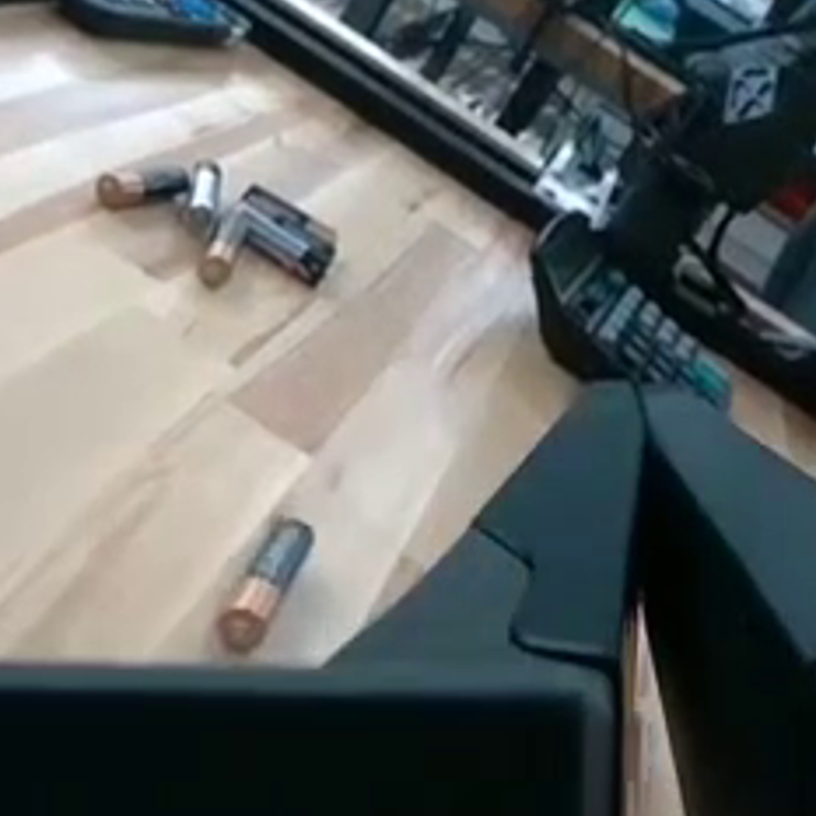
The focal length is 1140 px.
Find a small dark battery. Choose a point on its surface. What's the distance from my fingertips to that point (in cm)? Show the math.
Where the fingertips would meet: at (648, 442), depth ≈ 11.0 cm
Small dark battery: at (292, 236), depth ≈ 53.3 cm
Forward = object depth - fingertip depth = 53.3 - 11.0 = 42.3 cm
Right of the fingertips ≈ -12.8 cm
Down from the fingertips ≈ -2.3 cm
Total distance = sqrt(forward^2 + right^2 + down^2) = sqrt(42.3^2 + (-12.8)^2 + (-2.3)^2) = 44.3 cm
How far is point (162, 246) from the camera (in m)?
0.481
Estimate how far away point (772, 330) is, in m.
0.795
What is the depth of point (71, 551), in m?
0.316
